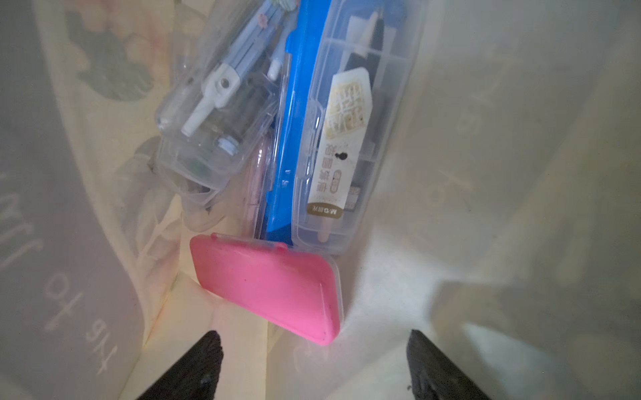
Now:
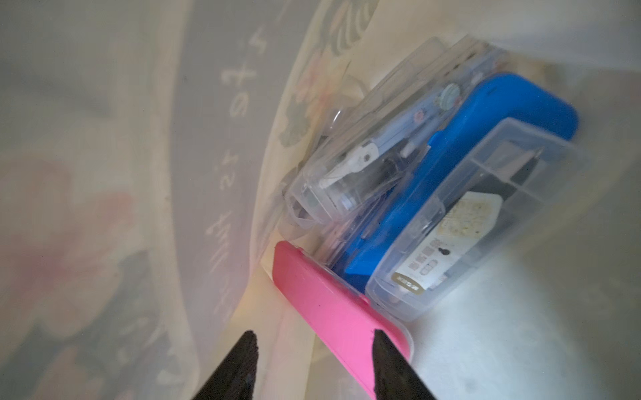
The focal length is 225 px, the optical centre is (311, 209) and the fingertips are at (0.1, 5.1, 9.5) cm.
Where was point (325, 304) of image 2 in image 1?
[250, 275]
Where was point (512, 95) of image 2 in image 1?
out of view
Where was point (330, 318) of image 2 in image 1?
[259, 286]
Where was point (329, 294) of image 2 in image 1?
[248, 261]
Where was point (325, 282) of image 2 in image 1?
[241, 251]
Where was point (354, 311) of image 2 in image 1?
[277, 264]
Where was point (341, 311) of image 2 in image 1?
[265, 272]
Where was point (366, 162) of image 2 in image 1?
[227, 89]
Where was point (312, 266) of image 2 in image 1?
[228, 243]
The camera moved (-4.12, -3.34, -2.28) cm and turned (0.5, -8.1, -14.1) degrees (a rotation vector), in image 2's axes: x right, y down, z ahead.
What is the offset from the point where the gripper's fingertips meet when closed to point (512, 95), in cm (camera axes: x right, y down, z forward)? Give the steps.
Same point in image 1: out of view, so can't triangulate
Estimated depth ≈ 10.9 cm
Right of the camera ≈ 9.8 cm
Down from the camera ≈ -5.2 cm
From the fingertips = (right, down, depth) - fingertips = (9.8, -5.2, 10.9) - (0.1, 5.1, 9.5) = (9.7, -10.3, 1.4) cm
Between the fingers? no
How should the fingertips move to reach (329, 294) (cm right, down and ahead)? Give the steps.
Same point in image 1: (248, 261)
Lens distortion: small
Without the rotation = (248, 261) rotated by (-0.5, 8.1, 14.1) degrees = (270, 249)
Disparity in x = 270 - 329 = -59 px
Pixels from centre = 270 - 311 = -41 px
Depth = (focal length × move right - pixels from centre × move ahead) / disparity = (225 × (-4.12) - (-41) × (-2.28)) / (-59) = (-927 - 93.48) / (-59) = -1020.48 / (-59) = 17.3 cm
Right of the camera ≈ 1.4 cm
Down from the camera ≈ 6.1 cm
From the fingertips = (right, down, depth) - fingertips = (1.4, 6.1, 17.3) - (0.1, 5.1, 9.5) = (1.3, 1.0, 7.8) cm
Between the fingers? no
